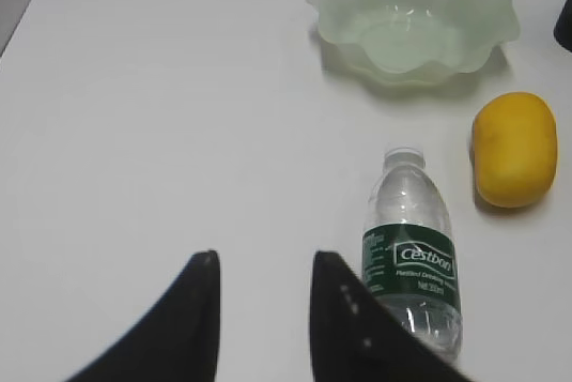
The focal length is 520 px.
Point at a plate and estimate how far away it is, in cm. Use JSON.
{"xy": [413, 12], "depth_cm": 61.3}
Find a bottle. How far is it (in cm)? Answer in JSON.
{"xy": [413, 258], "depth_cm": 33.8}
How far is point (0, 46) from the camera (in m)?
0.591
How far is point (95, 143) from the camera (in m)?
0.491
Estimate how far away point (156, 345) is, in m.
0.080
